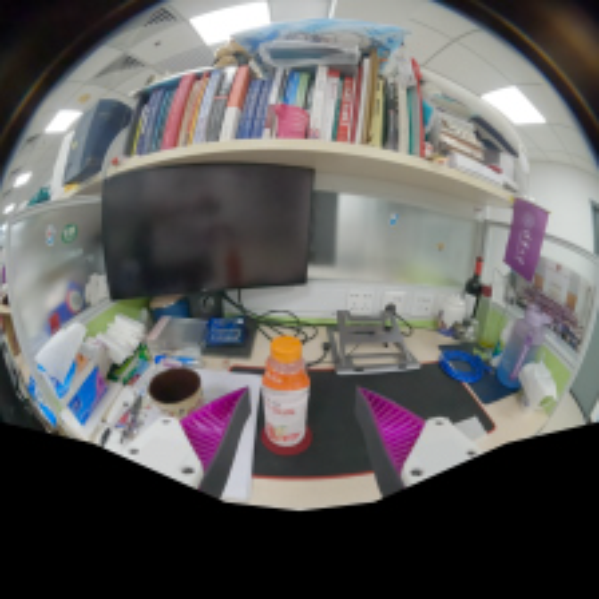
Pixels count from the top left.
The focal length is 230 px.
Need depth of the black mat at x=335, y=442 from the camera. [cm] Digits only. 34.3
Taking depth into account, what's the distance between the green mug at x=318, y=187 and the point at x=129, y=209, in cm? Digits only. not in this picture
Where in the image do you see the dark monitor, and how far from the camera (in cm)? x=209, y=231, 52.0 centimeters
